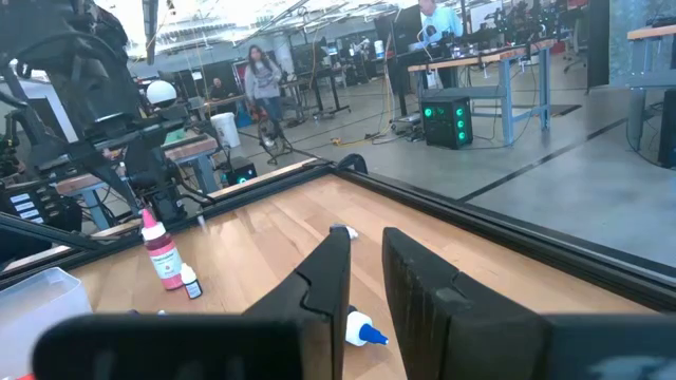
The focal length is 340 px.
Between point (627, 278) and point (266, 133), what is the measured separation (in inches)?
173.62

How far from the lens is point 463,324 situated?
0.183 feet

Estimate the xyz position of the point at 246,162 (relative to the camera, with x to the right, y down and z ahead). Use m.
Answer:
(-0.761, -0.241, 2.920)

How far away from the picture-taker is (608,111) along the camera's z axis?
337.9cm

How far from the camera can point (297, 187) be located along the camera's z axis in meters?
0.784

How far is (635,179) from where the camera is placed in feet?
6.914

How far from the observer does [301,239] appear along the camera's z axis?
54.3 cm

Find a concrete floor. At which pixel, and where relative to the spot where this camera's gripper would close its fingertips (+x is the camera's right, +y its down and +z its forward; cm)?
[549,181], offset (145.4, -8.3, 223.6)

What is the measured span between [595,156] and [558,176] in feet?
1.403

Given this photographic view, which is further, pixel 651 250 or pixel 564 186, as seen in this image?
pixel 564 186

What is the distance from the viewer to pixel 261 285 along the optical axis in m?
0.446

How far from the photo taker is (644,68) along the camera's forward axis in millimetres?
2162

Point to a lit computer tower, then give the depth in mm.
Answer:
[444, 120], 3385 mm

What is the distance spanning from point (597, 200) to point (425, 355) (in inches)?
96.60

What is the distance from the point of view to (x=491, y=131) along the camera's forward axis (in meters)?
3.435

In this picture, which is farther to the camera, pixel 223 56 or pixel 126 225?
pixel 223 56

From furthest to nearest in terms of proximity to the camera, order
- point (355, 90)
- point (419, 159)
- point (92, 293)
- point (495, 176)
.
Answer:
point (355, 90)
point (419, 159)
point (495, 176)
point (92, 293)

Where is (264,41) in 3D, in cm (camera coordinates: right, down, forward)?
(-87.9, -182.2, 420.0)

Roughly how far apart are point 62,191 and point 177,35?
2.932 m
